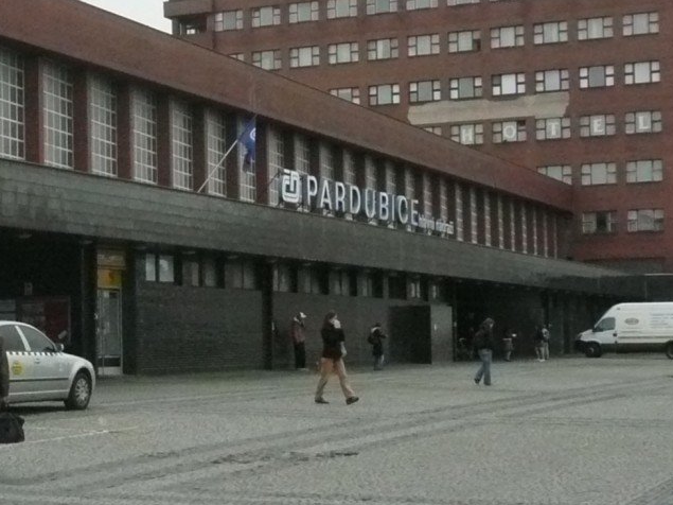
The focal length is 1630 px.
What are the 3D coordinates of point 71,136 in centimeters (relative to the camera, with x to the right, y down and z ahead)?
(-776, -344, 4754)

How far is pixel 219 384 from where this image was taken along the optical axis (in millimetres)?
36690

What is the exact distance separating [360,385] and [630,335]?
3967 cm

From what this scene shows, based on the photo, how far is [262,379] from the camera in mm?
40806

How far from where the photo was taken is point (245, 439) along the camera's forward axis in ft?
62.9

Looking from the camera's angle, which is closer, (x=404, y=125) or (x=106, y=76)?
(x=106, y=76)

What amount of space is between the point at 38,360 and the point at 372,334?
26.3m

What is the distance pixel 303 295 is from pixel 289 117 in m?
8.66

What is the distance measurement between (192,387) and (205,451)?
57.1ft

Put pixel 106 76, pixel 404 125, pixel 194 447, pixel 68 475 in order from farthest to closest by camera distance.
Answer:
pixel 404 125
pixel 106 76
pixel 194 447
pixel 68 475

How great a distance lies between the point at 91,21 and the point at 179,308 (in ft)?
29.7

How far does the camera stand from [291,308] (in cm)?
5312

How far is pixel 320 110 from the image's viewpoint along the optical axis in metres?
63.4

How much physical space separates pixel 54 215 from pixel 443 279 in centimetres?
3761

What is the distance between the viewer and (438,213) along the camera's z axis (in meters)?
78.2

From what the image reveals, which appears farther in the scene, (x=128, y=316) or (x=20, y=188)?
(x=128, y=316)

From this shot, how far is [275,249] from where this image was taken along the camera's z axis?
162 ft

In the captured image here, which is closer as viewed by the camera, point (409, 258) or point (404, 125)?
point (409, 258)

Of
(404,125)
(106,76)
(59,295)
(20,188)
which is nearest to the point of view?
(20,188)

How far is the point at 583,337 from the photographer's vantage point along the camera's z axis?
249 ft

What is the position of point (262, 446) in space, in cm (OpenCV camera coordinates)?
(-83, 216, 1829)

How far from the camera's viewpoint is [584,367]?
5603 cm

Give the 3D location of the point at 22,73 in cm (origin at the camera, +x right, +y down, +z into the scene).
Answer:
(-872, -501, 4490)
